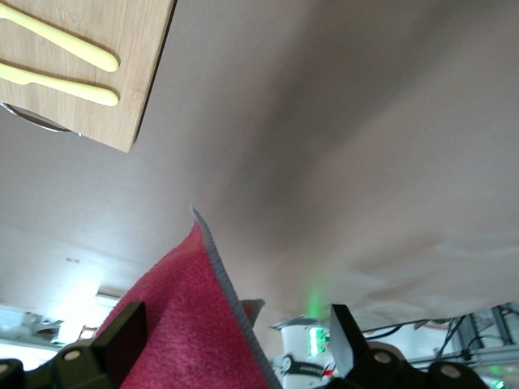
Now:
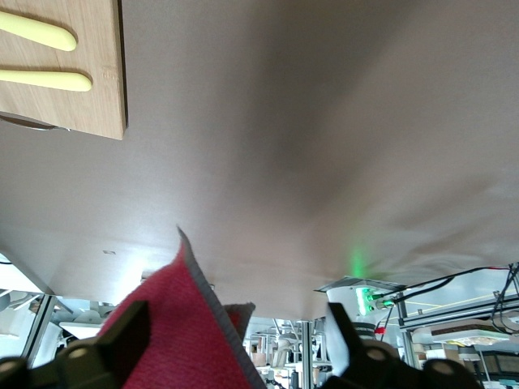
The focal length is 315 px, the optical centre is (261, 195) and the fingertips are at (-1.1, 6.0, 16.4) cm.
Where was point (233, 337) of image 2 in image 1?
[246, 327]
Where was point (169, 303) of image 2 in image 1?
[184, 285]
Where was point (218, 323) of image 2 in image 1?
[233, 312]
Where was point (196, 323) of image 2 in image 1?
[212, 310]
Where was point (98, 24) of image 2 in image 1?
[142, 56]
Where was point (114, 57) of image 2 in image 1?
[146, 84]
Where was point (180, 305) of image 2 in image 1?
[195, 289]
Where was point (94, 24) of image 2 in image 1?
[138, 56]
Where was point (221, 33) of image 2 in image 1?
[242, 82]
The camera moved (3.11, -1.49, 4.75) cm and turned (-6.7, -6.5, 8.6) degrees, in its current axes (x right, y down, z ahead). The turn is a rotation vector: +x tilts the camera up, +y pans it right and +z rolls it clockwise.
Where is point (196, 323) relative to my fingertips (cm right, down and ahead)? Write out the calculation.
In image 1: (212, 310)
Lens distortion: small
With the camera's turn undone = (212, 310) rotated by (6.7, 6.5, -8.6) degrees = (263, 272)
Disparity in x = 263 − 196 = 67 px
Pixels from centre = 263 − 261 = 2 px
Depth = (focal length × move right − pixels from centre × move ahead) / disparity = (315 × 3.11 − 2 × 4.75) / 67 = (979.65 − 9.5) / 67 = 970.15 / 67 = 14.5 cm
Right of the camera = (x − centre x) × depth / focal length = (196 − 261) × 14.5 / 315 = -3.0 cm
Down from the camera = (y − centre y) × depth / focal length = (323 − 195) × 14.5 / 315 = 5.9 cm
Offset = (right, down, depth) − fingertips = (-3.0, 5.9, 14.5) − (-1.1, 6.0, 16.4) = (-1.9, -0.1, -1.9) cm
If I closed now, would that point be between the fingertips? yes
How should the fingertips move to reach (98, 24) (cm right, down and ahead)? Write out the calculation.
In image 1: (142, 56)
Lens distortion: small
With the camera's turn undone = (142, 56) rotated by (6.7, 6.5, -8.6) degrees = (154, 34)
Disparity in x = 154 − 98 = 56 px
Pixels from centre = 154 − 261 = -107 px
Depth = (focal length × move right − pixels from centre × move ahead) / disparity = (315 × 3.11 − (-107) × 4.75) / 56 = (979.65 − (-508.25)) / 56 = 1487.9 / 56 = 26.6 cm
Right of the camera ≈ -14.0 cm
Down from the camera ≈ -14.7 cm
Offset = (right, down, depth) − fingertips = (-14.0, -14.7, 26.6) − (-1.1, 6.0, 16.4) = (-12.9, -20.7, 10.2) cm
If I closed now, would that point be between the fingertips? no
